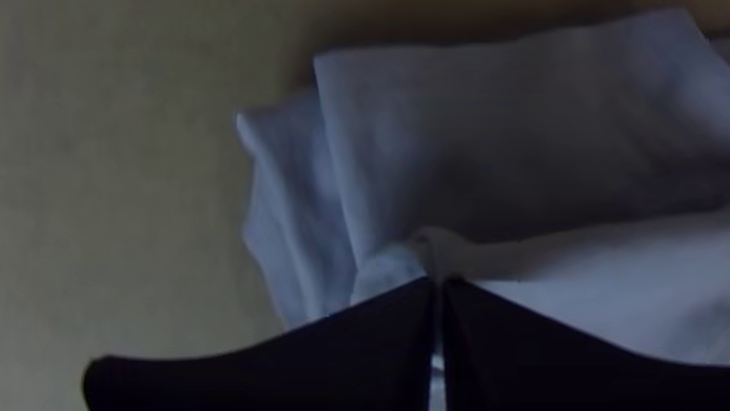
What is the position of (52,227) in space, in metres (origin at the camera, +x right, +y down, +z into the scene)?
(-0.133, 0.012, 0.186)

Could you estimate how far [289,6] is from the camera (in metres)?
0.193

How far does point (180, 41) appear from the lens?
190 mm

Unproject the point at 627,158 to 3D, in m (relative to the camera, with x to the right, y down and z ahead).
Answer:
(0.105, -0.018, 0.185)

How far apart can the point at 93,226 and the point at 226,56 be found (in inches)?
3.44

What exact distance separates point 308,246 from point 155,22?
11.2 centimetres

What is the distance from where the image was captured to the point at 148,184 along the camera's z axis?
188 millimetres

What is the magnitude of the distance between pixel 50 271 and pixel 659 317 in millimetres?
250

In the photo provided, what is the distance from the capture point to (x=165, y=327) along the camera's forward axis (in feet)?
0.617

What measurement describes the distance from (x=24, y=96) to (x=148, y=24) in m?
0.068

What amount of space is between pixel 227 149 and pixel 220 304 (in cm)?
5.9

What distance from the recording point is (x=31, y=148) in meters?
0.186

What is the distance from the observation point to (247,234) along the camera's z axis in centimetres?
18.9

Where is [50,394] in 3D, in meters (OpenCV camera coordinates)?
(-0.142, 0.086, 0.185)

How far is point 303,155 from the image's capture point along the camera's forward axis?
182 millimetres

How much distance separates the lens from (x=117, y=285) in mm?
187

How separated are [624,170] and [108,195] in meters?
0.207

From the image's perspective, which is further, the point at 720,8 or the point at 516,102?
the point at 720,8

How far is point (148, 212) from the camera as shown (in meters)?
0.188
